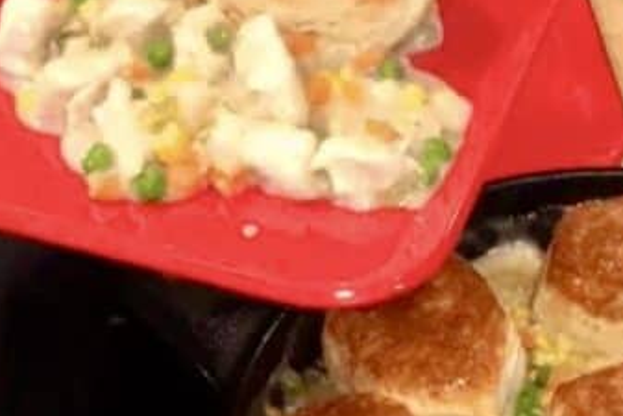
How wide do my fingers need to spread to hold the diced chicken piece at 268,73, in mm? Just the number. 20
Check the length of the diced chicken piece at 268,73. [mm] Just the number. 38
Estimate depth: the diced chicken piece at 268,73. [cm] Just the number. 108
